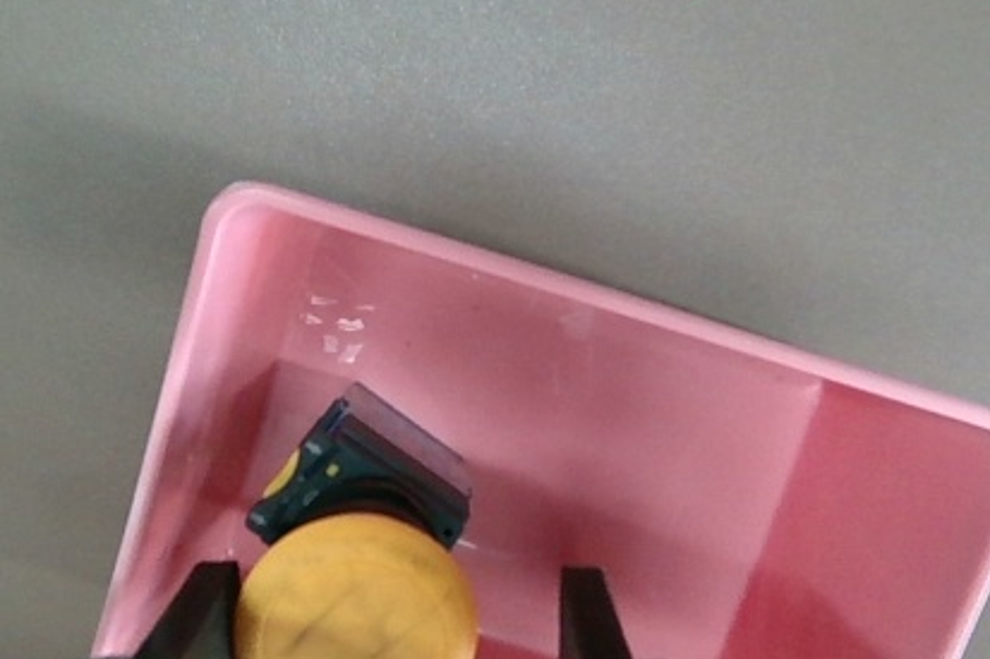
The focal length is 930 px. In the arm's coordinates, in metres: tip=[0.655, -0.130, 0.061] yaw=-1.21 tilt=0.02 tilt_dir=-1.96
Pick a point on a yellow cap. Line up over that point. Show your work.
Yellow cap: pixel (355, 612)
Where the gripper would land: (405, 616)
Gap right in the picture ≈ -0.008 m
Gap up in the picture ≈ 0.008 m
Picture right, in the arm's axes = (cos(yaw), sin(yaw)) = (cos(-1.21), sin(-1.21)) = (0.353, -0.936)
Picture up, in the arm's axes = (-sin(yaw), cos(yaw)) = (0.936, 0.353)
Move = gap right · picture right + gap up · picture up = -0.008 · (0.353, -0.936) + 0.008 · (0.936, 0.353) = (0.005, 0.010) m
Goal = tip + move = (0.655, -0.130) + (0.005, 0.010) = (0.660, -0.120) m
Distance to move = √(0.005² + 0.010²) = 0.011 m
Lined up before moving (within 0.02 m)? 0.011 < 0.02, so yes
